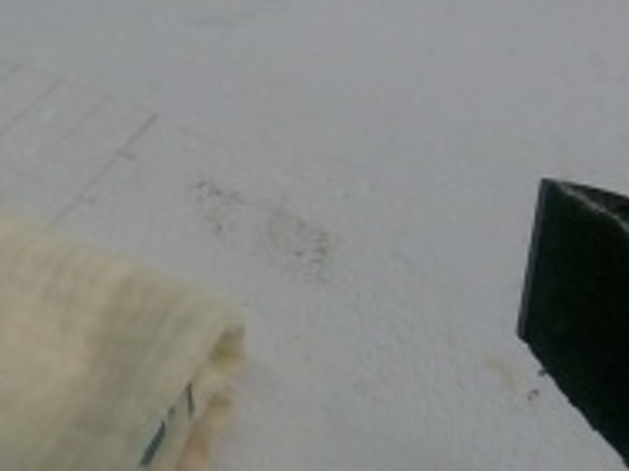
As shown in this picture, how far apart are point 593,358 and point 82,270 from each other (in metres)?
0.115

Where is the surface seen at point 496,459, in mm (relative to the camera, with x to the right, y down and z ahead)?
(40, 51, 180)

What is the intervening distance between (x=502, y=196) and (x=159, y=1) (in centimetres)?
16.0

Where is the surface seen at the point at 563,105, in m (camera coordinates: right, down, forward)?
(0.090, -0.048, 0.289)

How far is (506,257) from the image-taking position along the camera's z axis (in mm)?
227

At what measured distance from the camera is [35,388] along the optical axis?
0.493 feet

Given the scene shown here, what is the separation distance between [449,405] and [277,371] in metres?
0.042

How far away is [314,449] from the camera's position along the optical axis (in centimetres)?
17.2

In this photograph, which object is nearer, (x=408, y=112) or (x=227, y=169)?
(x=227, y=169)

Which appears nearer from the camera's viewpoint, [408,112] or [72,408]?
[72,408]

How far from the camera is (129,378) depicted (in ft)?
0.490

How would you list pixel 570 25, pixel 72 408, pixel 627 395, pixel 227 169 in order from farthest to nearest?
pixel 570 25 > pixel 227 169 > pixel 72 408 > pixel 627 395

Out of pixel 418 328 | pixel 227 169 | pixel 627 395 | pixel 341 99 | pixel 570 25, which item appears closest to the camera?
pixel 627 395

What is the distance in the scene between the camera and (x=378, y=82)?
11.07 inches

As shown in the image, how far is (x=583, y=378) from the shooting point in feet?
0.314

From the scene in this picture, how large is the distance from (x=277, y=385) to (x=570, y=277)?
0.323ft

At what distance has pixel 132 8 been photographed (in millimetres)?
293

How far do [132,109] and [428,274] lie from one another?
0.370 ft

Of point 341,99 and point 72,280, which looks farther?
point 341,99

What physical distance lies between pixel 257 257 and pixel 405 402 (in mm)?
56

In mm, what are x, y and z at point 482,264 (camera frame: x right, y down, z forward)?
(47, 8, 223)

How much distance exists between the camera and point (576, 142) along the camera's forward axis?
0.274 metres

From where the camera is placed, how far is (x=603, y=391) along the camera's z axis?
0.303ft
